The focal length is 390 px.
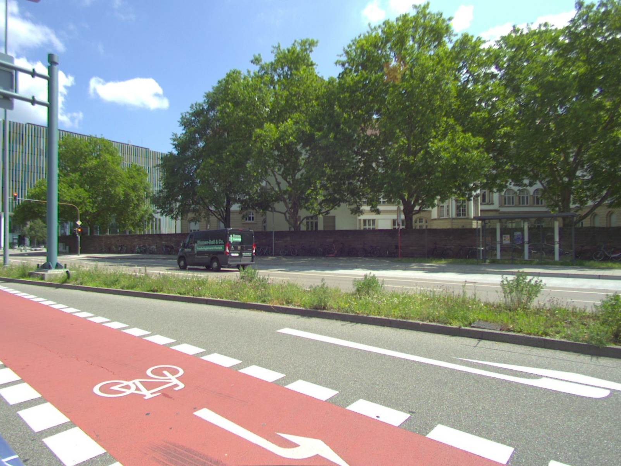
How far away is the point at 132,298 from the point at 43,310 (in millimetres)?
1892

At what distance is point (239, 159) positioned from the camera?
3020 cm

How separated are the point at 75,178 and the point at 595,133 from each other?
174 ft

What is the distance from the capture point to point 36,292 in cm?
1026

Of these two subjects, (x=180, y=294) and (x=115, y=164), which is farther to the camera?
(x=115, y=164)

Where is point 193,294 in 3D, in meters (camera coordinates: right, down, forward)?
(-2.79, 1.42, 9.07)

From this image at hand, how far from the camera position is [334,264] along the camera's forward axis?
24803 mm

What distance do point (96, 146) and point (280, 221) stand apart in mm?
29249

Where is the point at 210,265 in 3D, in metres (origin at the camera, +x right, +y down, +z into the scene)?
(-5.31, 1.63, 20.12)

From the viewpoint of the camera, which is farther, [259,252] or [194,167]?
[194,167]

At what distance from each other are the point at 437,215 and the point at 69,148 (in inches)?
2086

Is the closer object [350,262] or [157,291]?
[157,291]

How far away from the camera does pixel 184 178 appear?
109ft

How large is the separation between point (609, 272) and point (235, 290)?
630 inches

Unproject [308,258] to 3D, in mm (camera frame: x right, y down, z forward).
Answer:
(-188, 2047, 31439)

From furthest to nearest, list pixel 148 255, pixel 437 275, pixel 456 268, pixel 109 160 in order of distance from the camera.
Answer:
pixel 109 160
pixel 148 255
pixel 456 268
pixel 437 275

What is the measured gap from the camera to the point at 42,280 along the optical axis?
1216 cm

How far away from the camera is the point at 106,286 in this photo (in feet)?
33.8

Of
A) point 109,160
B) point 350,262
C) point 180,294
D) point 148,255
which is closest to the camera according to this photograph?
point 180,294

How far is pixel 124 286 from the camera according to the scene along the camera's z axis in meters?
10.1

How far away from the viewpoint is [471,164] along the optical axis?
27.7 meters

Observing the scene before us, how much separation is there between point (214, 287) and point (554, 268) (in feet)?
53.9

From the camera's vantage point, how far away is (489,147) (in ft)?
87.6
